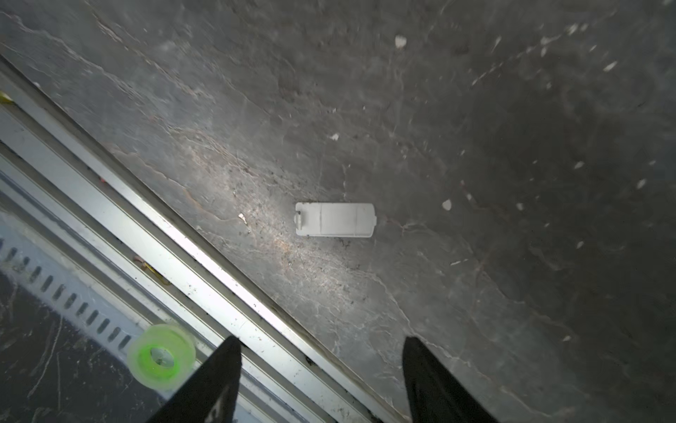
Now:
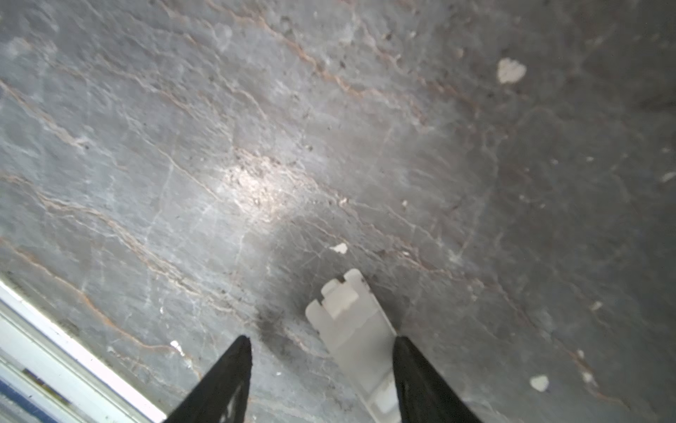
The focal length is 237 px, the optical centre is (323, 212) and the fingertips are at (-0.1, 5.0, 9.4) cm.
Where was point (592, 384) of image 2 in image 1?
[472, 201]
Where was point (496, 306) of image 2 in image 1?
[416, 160]
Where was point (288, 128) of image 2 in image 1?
[305, 75]
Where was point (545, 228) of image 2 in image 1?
[430, 113]
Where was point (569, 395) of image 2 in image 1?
[463, 210]
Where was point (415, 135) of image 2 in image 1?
[364, 74]
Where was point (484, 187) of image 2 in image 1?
[399, 95]
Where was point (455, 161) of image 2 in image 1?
[384, 84]
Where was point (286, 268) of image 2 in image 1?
[307, 152]
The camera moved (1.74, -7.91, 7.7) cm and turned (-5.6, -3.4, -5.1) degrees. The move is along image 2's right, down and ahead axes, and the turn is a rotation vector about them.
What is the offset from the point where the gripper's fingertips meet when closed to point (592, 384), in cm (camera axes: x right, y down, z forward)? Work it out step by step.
Same point in image 1: (472, 201)
Lens distortion: small
Corrected for the turn = (472, 201) rotated by (5.6, 3.4, 5.1) degrees = (495, 191)
Parallax in y = 191 - 384 = -193 px
Pixels from centre = 191 - 212 = -21 px
Depth = (focal length * move down - pixels from centre * move ahead) / parallax = (237 * (-7.91) - (-21) * 7.7) / (-193) = (-1874.67 - (-161.7)) / (-193) = -1712.97 / (-193) = 8.9 cm
Right of the camera ≈ 10.1 cm
Down from the camera ≈ 6.0 cm
From the fingertips = (right, down, depth) - fingertips = (10.1, 6.0, 8.9) - (-0.1, 5.0, 9.4) = (10.2, 1.0, -0.5) cm
If I closed now, would that point be between the fingertips? no
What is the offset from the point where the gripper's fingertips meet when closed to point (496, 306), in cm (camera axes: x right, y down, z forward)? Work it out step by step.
Same point in image 1: (416, 160)
Lens distortion: small
Corrected for the turn = (416, 160) rotated by (5.6, 3.4, 5.1) degrees = (441, 143)
Parallax in y = 143 - 306 = -163 px
Pixels from centre = 143 - 212 = -69 px
Depth = (focal length * move down - pixels from centre * move ahead) / parallax = (237 * (-7.91) - (-69) * 7.7) / (-163) = (-1874.67 - (-531.3)) / (-163) = -1343.37 / (-163) = 8.2 cm
Right of the camera ≈ 6.0 cm
Down from the camera ≈ 3.1 cm
From the fingertips = (right, down, depth) - fingertips = (6.0, 3.1, 8.2) - (-0.1, 5.0, 9.4) = (6.1, -1.9, -1.2) cm
If I closed now, would that point be between the fingertips? no
